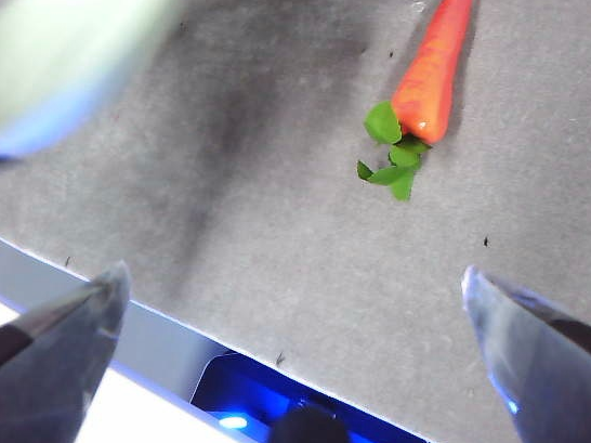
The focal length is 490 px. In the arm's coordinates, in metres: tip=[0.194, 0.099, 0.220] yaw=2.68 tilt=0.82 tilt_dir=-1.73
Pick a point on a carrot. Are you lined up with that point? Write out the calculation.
Carrot: at (435, 69)
Going straight down, the gripper lands at: (396, 348)
Error right in the picture ~ 0.045 m
Error up in the picture ~ 0.182 m
Picture right, in the arm's axes = (cos(yaw), sin(yaw)) = (cos(2.68), sin(2.68)) = (-0.895, 0.445)
Picture up, in the arm's axes = (-sin(yaw), cos(yaw)) = (-0.445, -0.895)
Move = error right * picture right + error up * picture up = 0.045 * (-0.895, 0.445) + 0.182 * (-0.445, -0.895) = (-0.121, -0.143) m
Goal = tip + move = (0.194, 0.099) + (-0.121, -0.143) = (0.073, -0.044) m
Length of the move = sqrt((-0.121)**2 + (-0.143)**2) = 0.187 m
Lined up (within 0.02 m)? 0.187 >= 0.02, so no
